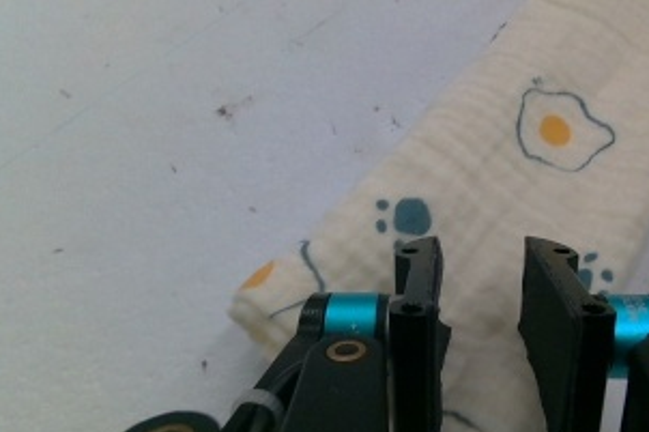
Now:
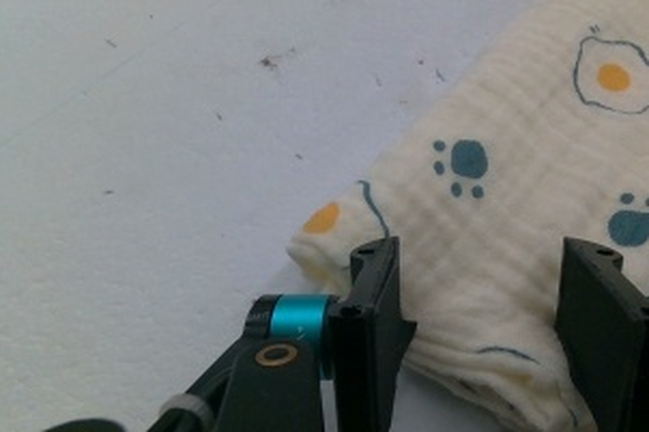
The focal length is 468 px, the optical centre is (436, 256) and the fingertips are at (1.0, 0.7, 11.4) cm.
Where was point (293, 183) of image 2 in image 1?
[246, 237]
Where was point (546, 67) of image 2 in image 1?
[490, 122]
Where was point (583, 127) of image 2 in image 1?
[525, 183]
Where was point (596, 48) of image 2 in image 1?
[538, 100]
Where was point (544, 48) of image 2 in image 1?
[487, 102]
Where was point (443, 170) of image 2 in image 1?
[386, 228]
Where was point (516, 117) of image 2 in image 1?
[460, 173]
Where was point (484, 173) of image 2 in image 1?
[428, 229]
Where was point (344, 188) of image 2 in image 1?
[293, 242]
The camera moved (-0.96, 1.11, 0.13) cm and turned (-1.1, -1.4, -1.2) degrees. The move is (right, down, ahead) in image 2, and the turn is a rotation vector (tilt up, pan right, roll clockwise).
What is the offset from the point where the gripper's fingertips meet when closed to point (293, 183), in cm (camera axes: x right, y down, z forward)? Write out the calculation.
Same point in image 1: (246, 237)
Lens distortion: small
Corrected for the turn = (246, 237) rotated by (1.1, 1.4, 1.2) degrees = (260, 224)
Disparity in y = 224 - 183 = 41 px
Pixels from centre = 224 - 256 = -32 px
Depth = (focal length * move down - pixels from centre * move ahead) / disparity = (468 * 1.11 - (-32) * 0.13) / 41 = (519.48 - (-4.16)) / 41 = 523.64 / 41 = 12.8 cm
Right of the camera = (x - centre x) * depth / focal length = (293 - 436) * 12.8 / 468 = -3.9 cm
Down from the camera = (y - centre y) * depth / focal length = (183 - 256) * 12.8 / 468 = -2.0 cm
From the fingertips = (right, down, depth) - fingertips = (-3.9, -2.0, 12.8) - (1.0, 0.7, 11.4) = (-4.9, -2.7, 1.4) cm
Between the fingers? no
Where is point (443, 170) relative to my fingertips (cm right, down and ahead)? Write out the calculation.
Same point in image 1: (386, 228)
Lens distortion: small
Corrected for the turn = (386, 228) rotated by (1.1, 1.4, 1.2) degrees = (398, 218)
Disparity in y = 218 - 170 = 48 px
Pixels from centre = 218 - 256 = -38 px
Depth = (focal length * move down - pixels from centre * move ahead) / disparity = (468 * 1.11 - (-38) * 0.13) / 48 = (519.48 - (-4.94)) / 48 = 524.42 / 48 = 10.9 cm
Right of the camera = (x - centre x) * depth / focal length = (443 - 436) * 10.9 / 468 = 0.2 cm
Down from the camera = (y - centre y) * depth / focal length = (170 - 256) * 10.9 / 468 = -2.0 cm
From the fingertips = (right, down, depth) - fingertips = (0.2, -2.0, 10.9) - (1.0, 0.7, 11.4) = (-0.8, -2.7, -0.5) cm
Between the fingers? no
